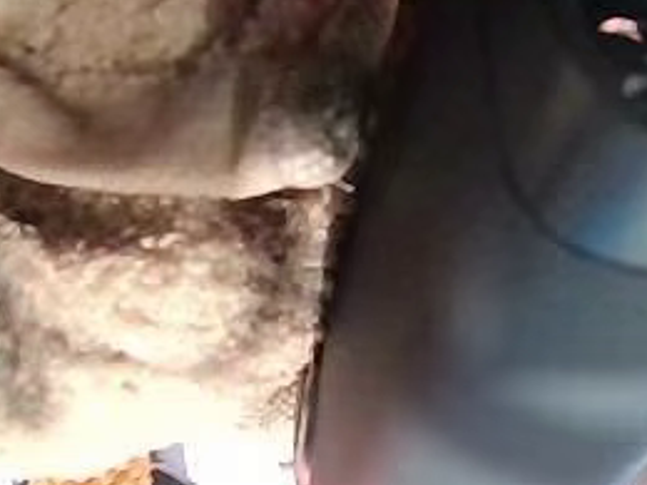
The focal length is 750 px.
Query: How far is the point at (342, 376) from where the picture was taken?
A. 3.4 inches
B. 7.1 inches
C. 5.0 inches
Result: A.
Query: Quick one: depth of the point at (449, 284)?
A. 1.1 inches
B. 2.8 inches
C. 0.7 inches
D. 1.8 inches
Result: B.
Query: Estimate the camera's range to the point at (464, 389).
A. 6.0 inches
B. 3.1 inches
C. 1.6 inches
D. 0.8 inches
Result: B.
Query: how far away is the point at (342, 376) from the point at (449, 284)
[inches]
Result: 0.8 inches.
